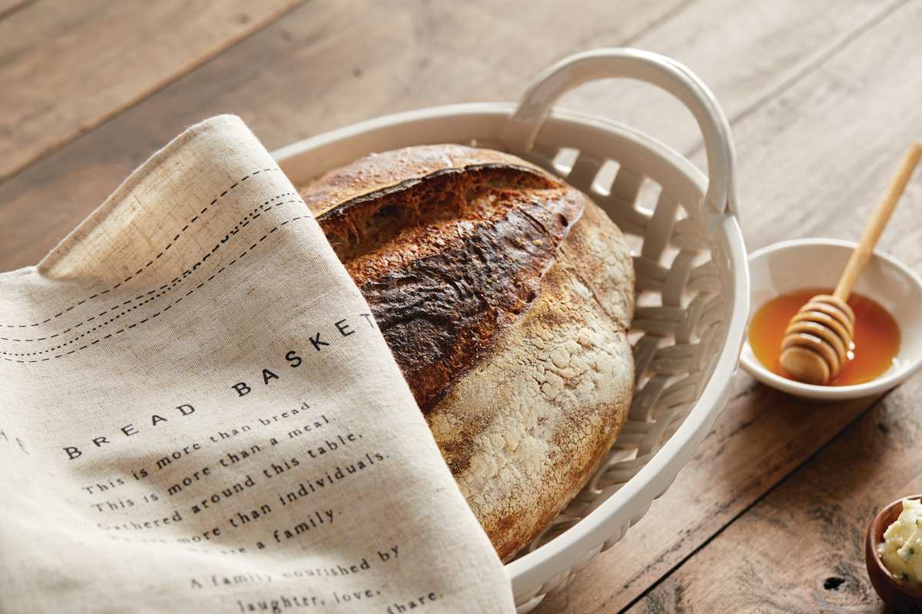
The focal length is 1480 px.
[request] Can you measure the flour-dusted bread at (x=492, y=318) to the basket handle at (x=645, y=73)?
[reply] about 17.8 cm
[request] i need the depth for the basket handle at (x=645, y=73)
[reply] about 84.2 cm
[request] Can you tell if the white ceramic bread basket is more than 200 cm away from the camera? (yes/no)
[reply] no
